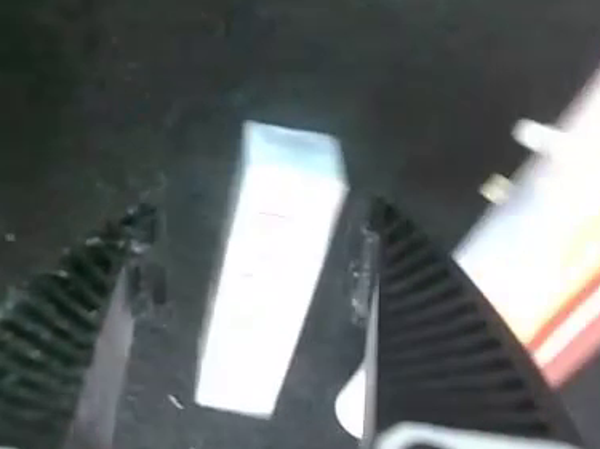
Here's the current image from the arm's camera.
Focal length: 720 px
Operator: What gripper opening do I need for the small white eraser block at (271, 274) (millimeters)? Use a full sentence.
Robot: To fit around the small white eraser block at (271, 274), the fingers should spread 19 millimeters.
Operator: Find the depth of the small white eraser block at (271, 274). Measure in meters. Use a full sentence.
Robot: Relative to the camera, the small white eraser block at (271, 274) sits at a depth of 0.136 meters.
